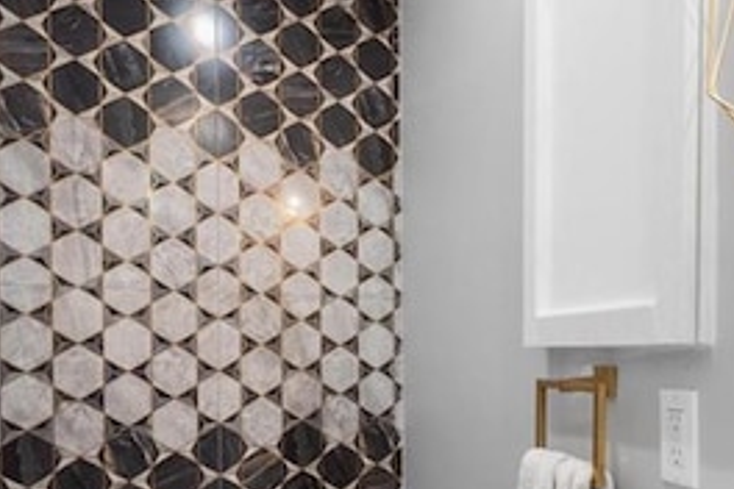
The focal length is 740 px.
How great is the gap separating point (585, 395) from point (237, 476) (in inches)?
49.6

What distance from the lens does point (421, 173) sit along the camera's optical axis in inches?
85.3

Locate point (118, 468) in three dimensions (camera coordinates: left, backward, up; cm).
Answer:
(62, -209, -60)

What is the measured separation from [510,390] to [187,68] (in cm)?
131

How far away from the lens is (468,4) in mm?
1852

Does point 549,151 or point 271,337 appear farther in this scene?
point 271,337

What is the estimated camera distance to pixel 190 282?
2182mm

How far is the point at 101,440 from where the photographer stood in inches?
82.2

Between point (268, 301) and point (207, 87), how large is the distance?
595 millimetres

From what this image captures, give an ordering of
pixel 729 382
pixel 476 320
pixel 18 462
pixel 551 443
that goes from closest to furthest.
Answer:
pixel 729 382
pixel 551 443
pixel 476 320
pixel 18 462

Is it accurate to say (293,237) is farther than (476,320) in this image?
Yes

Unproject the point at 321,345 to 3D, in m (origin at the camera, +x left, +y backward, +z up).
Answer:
(0.12, -2.24, -0.30)

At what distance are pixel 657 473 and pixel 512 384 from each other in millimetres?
534

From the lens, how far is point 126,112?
222 cm

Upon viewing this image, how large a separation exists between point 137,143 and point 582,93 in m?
1.38

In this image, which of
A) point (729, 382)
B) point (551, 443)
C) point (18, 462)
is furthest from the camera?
point (18, 462)

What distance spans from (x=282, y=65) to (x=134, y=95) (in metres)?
0.39

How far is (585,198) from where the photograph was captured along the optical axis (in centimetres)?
115

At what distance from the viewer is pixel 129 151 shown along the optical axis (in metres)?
2.21

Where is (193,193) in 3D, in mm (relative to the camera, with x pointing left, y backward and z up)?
(431, -2219, 118)

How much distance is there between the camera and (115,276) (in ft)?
7.06

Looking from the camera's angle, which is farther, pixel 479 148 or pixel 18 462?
pixel 18 462

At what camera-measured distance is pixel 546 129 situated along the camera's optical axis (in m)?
1.29
